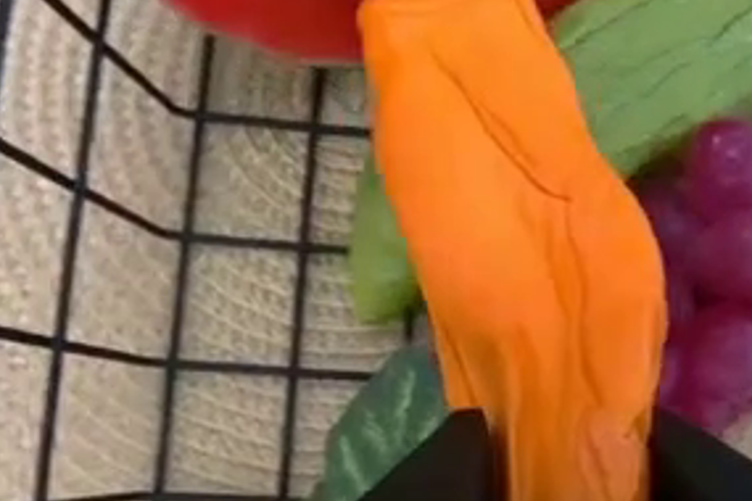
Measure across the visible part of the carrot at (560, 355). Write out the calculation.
Actual span ≈ 2.6 cm
Endpoints: (443, 383), (664, 332)
Apparent span = √((664 − 443)² + (383 − 332)²) = 227 px
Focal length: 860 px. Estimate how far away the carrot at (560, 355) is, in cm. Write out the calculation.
Depth = focal length × actual span / apparent span = 860 × 2.6 / 227 = 9.9 cm
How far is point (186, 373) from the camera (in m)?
0.189
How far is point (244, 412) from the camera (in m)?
0.190
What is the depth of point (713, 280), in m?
0.164
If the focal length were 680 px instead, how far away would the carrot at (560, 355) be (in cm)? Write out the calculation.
Depth = focal length × actual span / apparent span = 680 × 2.6 / 227 = 7.8 cm
